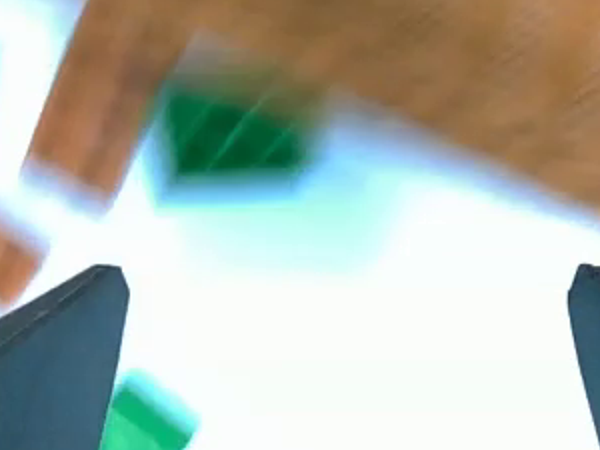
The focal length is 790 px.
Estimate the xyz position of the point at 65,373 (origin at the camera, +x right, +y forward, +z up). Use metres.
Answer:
(-0.035, 0.122, -0.022)

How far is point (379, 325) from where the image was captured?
0.263 meters

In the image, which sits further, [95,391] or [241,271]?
[241,271]

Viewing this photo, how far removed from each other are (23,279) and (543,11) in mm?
191

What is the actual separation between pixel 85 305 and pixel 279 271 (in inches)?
5.35

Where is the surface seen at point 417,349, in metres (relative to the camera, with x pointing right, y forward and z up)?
(0.039, 0.263, -0.041)

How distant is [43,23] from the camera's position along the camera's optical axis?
256mm

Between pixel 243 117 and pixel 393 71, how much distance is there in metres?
0.049

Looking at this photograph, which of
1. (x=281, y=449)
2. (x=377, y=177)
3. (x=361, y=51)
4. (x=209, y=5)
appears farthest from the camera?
(x=281, y=449)

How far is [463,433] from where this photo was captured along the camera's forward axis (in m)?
0.269

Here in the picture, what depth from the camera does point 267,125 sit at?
23.3 centimetres

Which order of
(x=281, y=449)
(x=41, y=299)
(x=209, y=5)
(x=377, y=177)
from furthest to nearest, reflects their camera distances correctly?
(x=281, y=449), (x=377, y=177), (x=209, y=5), (x=41, y=299)

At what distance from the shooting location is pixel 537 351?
0.836ft

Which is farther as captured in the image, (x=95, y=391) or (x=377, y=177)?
(x=377, y=177)

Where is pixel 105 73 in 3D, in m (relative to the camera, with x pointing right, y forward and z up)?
(-0.061, 0.250, 0.048)

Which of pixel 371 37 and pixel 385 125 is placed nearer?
pixel 385 125

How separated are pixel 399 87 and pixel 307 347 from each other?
0.347ft

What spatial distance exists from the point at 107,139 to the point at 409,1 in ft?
0.346

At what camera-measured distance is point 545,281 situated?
0.247 metres

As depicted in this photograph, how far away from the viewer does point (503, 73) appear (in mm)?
228

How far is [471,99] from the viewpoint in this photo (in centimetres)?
21.8

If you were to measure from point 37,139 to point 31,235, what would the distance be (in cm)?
3.6

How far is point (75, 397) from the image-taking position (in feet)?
0.415
